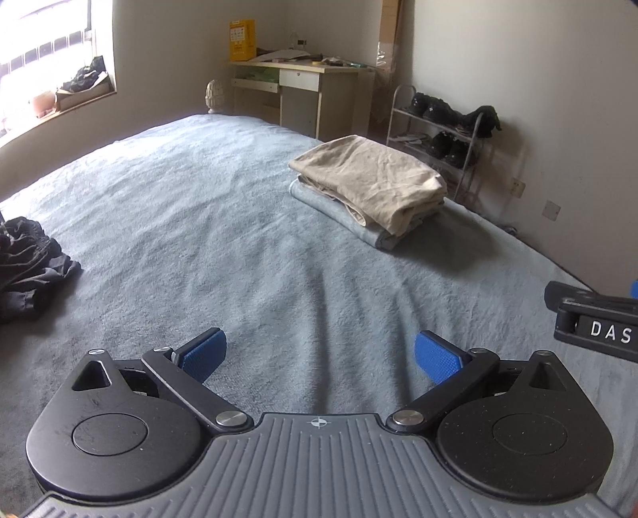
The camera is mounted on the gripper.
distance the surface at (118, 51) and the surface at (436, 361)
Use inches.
75.3 inches
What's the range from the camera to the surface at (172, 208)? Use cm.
54.0 centimetres
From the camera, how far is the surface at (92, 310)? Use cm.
34.8 centimetres
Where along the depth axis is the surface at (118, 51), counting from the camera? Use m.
1.041 metres
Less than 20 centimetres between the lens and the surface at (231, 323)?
no
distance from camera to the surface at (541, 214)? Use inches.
48.2 inches
